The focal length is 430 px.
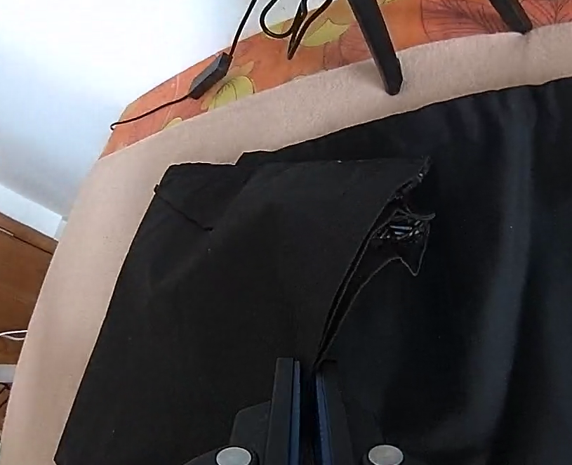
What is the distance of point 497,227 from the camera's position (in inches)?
5.29

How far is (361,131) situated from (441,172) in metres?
0.054

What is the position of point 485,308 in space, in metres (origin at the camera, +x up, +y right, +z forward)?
(-0.024, 0.066, 0.131)

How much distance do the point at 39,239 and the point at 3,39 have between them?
1.293 meters

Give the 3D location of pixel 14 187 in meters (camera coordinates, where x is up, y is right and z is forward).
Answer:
(0.187, -1.016, 1.389)

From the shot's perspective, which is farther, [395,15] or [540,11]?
[395,15]

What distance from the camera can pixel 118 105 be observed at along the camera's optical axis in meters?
0.584

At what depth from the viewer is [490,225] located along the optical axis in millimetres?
137

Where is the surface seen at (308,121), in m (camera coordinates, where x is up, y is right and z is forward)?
(0.069, 0.014, 0.261)

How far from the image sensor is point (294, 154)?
0.762 ft

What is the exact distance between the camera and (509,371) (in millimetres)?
121

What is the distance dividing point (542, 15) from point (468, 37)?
4.6 cm

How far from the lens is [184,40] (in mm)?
411

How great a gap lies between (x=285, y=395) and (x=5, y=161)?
131.0cm

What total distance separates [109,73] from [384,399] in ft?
1.727

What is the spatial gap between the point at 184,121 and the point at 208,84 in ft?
0.134

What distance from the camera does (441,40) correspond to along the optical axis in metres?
0.222

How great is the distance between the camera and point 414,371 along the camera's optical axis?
14.3cm

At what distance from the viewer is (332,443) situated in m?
0.078

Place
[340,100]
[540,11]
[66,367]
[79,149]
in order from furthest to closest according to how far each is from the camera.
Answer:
[79,149], [66,367], [340,100], [540,11]

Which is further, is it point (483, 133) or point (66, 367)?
point (66, 367)

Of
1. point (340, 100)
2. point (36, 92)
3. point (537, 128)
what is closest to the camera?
point (537, 128)

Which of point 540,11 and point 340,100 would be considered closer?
point 540,11
